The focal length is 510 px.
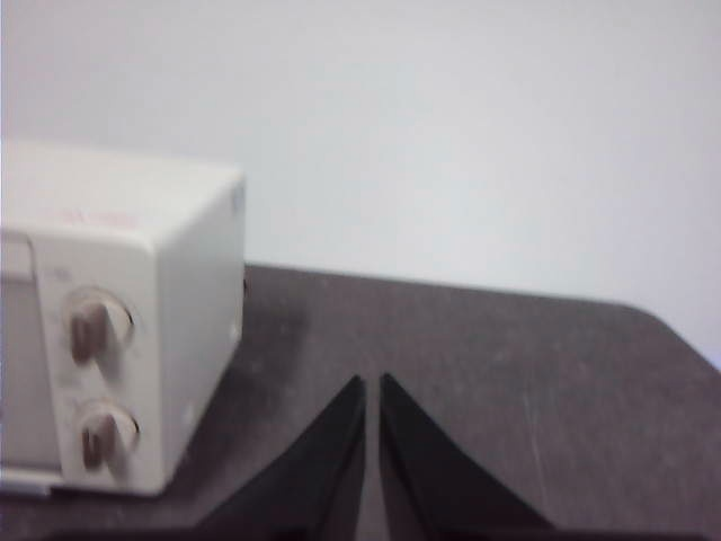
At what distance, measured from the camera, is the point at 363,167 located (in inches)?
28.66

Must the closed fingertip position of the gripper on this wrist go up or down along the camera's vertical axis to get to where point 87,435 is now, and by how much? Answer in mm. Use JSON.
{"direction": "down", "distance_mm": 64}

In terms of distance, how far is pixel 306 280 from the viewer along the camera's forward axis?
749mm

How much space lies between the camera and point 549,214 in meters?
0.755

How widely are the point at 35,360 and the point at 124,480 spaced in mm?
95

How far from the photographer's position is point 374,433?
45.5 centimetres

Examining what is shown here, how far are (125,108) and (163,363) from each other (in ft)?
1.739

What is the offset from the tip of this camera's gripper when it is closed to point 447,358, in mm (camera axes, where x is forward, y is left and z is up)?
(472, -91, -76)

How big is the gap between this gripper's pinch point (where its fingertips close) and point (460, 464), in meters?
0.045

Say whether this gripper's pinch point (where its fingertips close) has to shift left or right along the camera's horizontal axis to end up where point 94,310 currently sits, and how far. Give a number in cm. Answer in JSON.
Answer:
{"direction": "left", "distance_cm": 14.5}

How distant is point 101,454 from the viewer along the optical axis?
295 mm

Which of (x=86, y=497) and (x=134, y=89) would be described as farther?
(x=134, y=89)

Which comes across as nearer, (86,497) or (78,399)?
(78,399)

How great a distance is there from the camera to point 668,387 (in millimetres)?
605

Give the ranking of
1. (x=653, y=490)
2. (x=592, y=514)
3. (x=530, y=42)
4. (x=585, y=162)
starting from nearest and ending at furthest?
(x=592, y=514) < (x=653, y=490) < (x=530, y=42) < (x=585, y=162)

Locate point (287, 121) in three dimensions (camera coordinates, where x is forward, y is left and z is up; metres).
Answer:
(0.703, 0.113, 0.204)

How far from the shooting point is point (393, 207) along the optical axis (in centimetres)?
75.2

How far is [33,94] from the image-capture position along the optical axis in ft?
2.252

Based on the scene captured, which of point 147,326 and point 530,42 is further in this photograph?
point 530,42

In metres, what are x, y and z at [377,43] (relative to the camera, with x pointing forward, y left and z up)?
(0.666, -0.011, 0.295)

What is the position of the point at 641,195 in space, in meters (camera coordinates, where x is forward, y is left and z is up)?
(0.744, -0.396, 0.107)

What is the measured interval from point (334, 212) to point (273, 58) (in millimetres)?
223

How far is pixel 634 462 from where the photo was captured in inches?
18.50

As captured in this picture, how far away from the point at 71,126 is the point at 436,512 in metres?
0.796

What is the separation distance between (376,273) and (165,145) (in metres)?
0.357

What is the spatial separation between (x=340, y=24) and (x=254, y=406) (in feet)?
1.595

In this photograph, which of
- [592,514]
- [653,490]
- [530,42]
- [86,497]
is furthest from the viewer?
[530,42]
